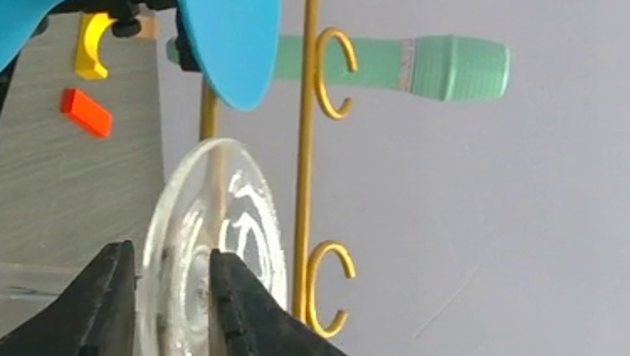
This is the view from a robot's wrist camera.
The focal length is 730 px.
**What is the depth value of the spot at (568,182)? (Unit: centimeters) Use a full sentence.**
The spot at (568,182) lies at roughly 86.5 cm from the camera.

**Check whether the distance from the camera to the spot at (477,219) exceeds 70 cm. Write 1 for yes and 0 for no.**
1

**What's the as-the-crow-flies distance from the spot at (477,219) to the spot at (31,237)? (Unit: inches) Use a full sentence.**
Between the spot at (477,219) and the spot at (31,237), the distance is 20.1 in.

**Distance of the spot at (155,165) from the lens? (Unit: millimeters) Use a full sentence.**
The distance from the camera to the spot at (155,165) is 895 mm.

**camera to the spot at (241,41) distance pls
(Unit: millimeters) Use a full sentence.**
In camera coordinates, the spot at (241,41) has a depth of 174 mm.

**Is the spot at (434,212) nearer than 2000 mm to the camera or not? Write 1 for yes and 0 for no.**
1

